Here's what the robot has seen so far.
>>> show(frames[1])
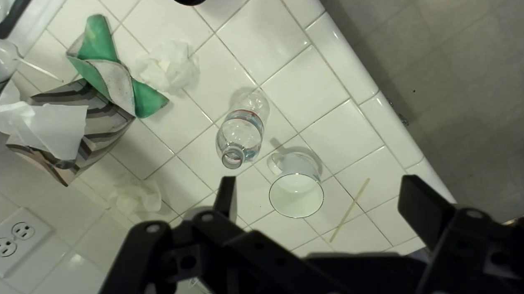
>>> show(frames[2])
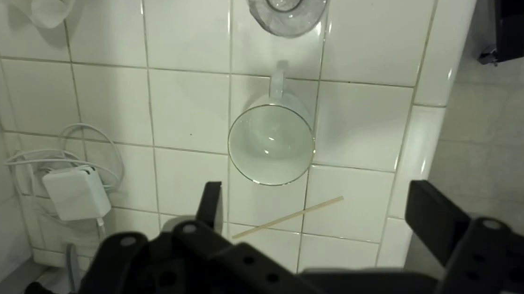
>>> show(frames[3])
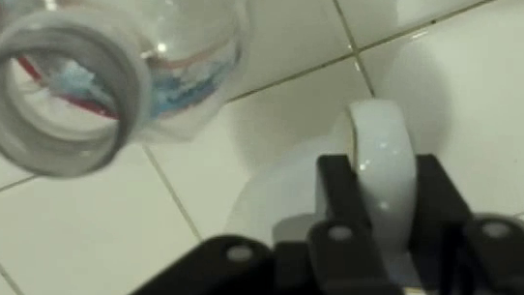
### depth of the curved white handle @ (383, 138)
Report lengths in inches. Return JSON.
{"answer_in": 6.3}

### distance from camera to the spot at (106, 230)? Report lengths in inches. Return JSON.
{"answer_in": 14.6}

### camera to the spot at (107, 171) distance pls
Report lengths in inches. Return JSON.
{"answer_in": 13.9}

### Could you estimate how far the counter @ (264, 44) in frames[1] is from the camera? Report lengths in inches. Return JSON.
{"answer_in": 19.4}

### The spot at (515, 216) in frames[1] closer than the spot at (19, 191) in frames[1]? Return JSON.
{"answer": false}

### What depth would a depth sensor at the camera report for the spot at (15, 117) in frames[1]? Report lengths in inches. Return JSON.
{"answer_in": 14.7}

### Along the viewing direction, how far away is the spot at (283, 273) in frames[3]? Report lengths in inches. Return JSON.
{"answer_in": 5.0}

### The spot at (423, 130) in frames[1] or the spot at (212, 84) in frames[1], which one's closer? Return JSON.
{"answer": "spot at (212, 84) in frames[1]"}

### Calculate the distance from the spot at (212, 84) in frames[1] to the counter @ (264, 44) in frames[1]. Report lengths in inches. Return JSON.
{"answer_in": 4.6}

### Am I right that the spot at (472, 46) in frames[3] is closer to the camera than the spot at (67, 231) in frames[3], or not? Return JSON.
{"answer": true}

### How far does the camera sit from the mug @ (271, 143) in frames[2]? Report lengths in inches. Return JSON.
{"answer_in": 15.1}

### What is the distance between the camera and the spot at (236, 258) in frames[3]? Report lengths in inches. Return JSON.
{"answer_in": 4.7}

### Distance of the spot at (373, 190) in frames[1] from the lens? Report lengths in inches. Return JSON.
{"answer_in": 23.1}

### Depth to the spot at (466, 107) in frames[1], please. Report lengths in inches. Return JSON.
{"answer_in": 56.2}

